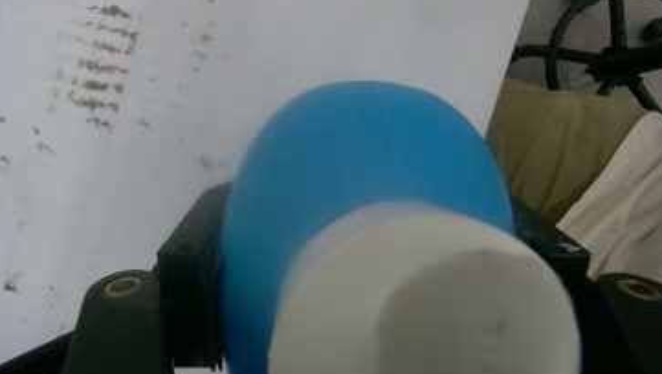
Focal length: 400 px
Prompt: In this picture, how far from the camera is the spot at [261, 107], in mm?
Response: 242

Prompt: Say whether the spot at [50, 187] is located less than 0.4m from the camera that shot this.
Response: yes

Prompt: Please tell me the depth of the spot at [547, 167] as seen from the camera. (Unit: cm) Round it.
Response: 39

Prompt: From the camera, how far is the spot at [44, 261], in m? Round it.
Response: 0.24

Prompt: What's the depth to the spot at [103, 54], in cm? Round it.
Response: 23

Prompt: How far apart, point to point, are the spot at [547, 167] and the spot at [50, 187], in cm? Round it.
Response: 41

